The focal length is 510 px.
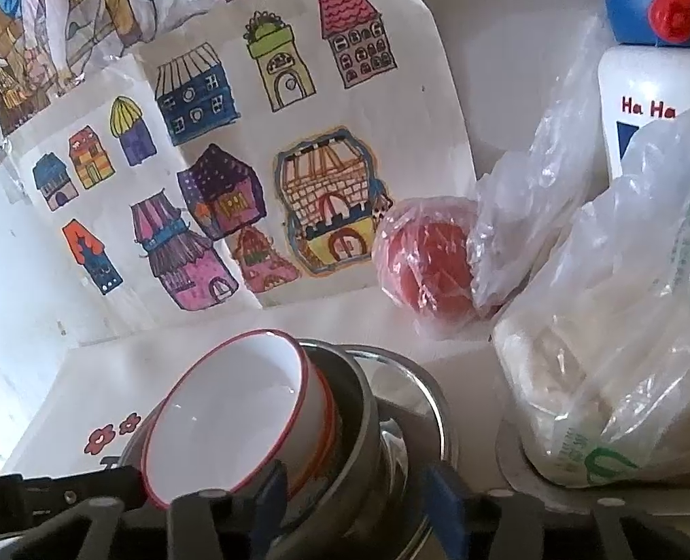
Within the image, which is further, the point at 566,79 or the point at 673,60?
the point at 566,79

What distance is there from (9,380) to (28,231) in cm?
31.6

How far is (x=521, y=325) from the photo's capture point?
0.18m

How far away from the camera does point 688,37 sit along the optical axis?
0.16 meters

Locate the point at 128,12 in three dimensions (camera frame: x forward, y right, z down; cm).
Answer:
(30.0, -15.4, -19.8)

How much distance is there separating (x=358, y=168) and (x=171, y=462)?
0.758 feet

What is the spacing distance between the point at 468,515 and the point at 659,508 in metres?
0.11

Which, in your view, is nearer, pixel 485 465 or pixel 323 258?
pixel 485 465

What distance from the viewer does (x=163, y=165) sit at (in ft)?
1.19

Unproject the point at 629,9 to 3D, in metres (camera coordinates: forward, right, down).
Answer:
(0.184, 0.131, -0.134)

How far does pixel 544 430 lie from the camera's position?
0.504ft

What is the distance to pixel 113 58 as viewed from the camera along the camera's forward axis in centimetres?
32.1

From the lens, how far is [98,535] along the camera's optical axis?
0.07m

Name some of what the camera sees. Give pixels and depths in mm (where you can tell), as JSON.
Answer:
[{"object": "wider shallow steel plate", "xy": [420, 422], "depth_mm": 211}, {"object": "stainless-steel bowl", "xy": [359, 422]}]

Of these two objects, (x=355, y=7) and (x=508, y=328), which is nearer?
(x=508, y=328)

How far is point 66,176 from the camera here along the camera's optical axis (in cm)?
38.9

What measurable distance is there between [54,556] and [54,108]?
0.40 m

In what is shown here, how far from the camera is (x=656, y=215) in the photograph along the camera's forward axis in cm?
14.2
